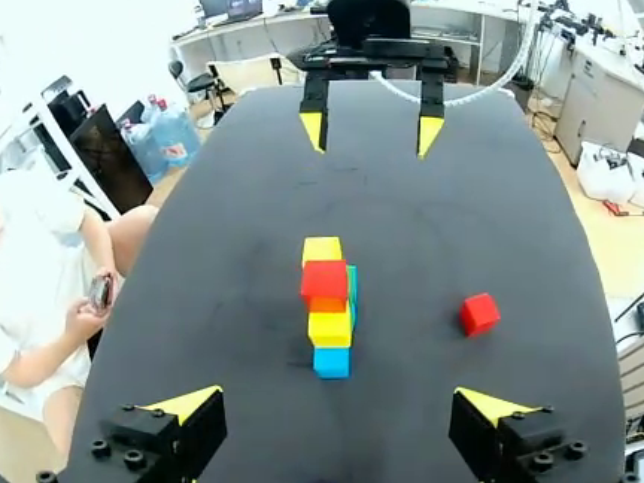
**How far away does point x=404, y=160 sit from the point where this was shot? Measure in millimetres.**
about 480 mm

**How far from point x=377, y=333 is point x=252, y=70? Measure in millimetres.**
about 1542 mm

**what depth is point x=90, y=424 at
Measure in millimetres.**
about 269 mm

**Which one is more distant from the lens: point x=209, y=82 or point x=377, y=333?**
point x=209, y=82

